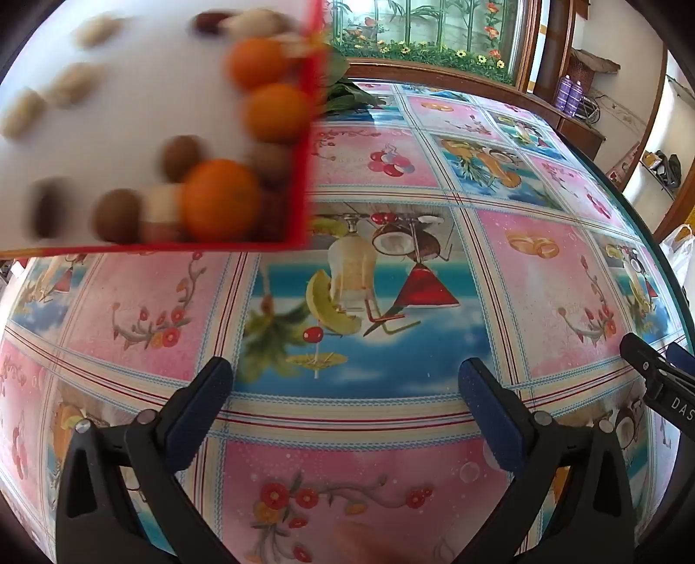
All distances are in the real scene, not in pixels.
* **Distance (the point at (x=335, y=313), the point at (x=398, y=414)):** 56 mm
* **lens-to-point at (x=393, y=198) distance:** 179 mm
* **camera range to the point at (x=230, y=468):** 83 mm
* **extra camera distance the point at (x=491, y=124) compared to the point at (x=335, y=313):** 182 mm
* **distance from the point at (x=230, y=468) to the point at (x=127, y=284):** 136 mm
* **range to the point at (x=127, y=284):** 136 mm
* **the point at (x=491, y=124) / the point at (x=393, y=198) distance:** 299 mm
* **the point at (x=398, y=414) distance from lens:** 100 mm
